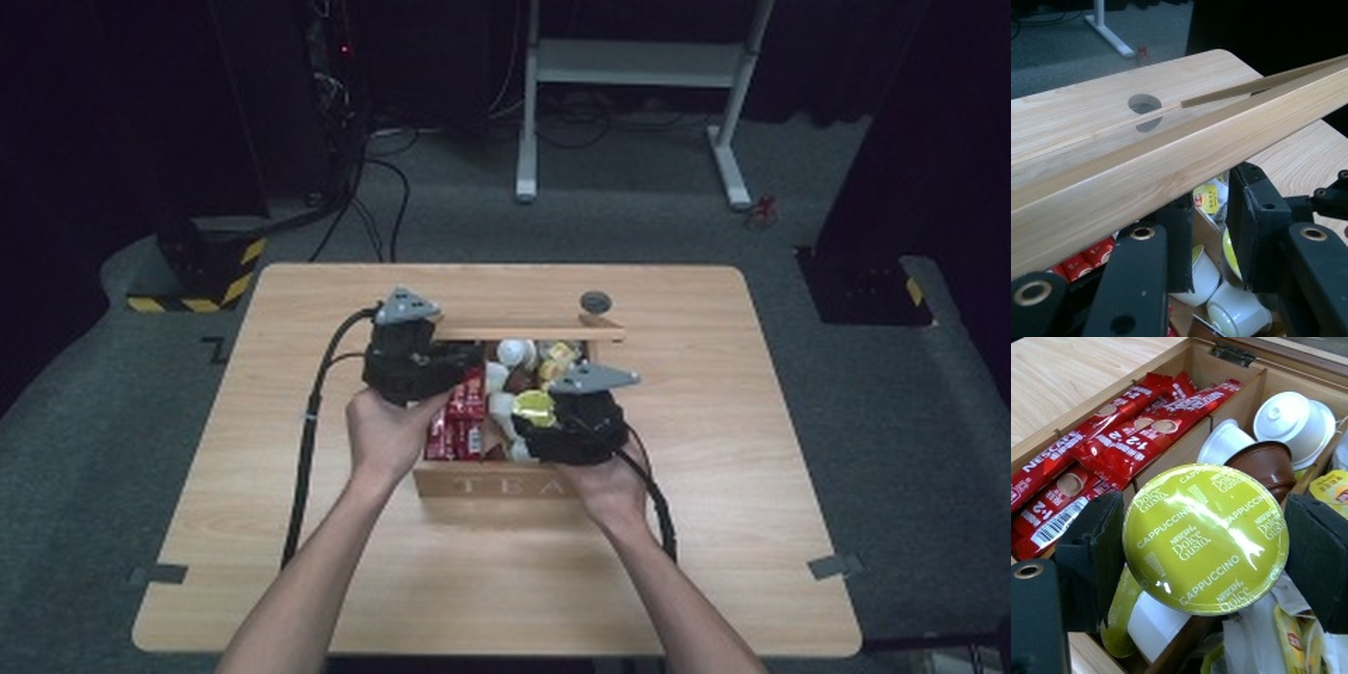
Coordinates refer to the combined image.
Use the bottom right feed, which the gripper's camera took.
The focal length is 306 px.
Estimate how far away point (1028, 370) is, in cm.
38.4
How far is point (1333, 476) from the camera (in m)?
0.182
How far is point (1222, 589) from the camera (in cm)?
7.9
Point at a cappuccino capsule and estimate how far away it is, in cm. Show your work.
Pixel: (1205, 538)
Edges: (1123, 539), (1288, 539)
Size in the image = 1288 − 1123 = 165 px
Real size ≈ 4.7 cm
Depth = focal length × real size / size in the image = 306 × 4.7 / 165 = 8.7 cm
